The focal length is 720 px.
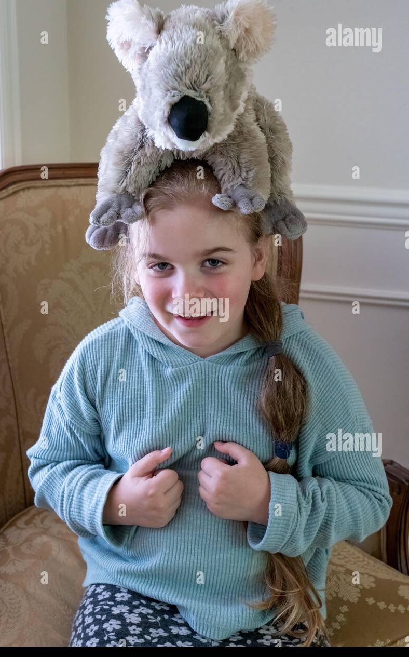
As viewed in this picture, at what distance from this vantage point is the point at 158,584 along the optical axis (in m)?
1.12

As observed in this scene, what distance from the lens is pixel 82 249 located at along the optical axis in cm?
150

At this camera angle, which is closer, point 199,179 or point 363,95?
point 199,179

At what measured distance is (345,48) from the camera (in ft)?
5.48

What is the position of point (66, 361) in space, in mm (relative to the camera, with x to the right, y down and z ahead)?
(-291, 69, 1512)

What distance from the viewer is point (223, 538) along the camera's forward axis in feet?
3.64

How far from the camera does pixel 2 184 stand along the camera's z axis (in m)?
1.47

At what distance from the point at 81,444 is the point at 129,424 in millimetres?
99

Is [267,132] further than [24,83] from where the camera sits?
No

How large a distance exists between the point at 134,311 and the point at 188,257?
0.20 meters

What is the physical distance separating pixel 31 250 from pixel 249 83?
2.14 ft

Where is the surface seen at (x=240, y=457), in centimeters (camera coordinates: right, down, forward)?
(5, 19, 108)

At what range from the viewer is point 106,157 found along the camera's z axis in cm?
102

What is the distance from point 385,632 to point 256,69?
1.26 metres

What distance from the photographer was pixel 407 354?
1859mm

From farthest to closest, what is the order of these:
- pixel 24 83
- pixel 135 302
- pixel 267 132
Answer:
pixel 24 83
pixel 135 302
pixel 267 132

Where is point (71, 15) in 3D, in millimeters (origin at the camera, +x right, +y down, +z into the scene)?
(-332, -782, 1803)

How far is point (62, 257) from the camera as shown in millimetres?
1489

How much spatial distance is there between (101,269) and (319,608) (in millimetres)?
791

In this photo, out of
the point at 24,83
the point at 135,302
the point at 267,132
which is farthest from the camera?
the point at 24,83

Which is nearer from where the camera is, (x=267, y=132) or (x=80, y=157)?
(x=267, y=132)

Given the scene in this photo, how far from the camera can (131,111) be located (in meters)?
1.02

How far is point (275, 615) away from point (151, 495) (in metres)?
0.27
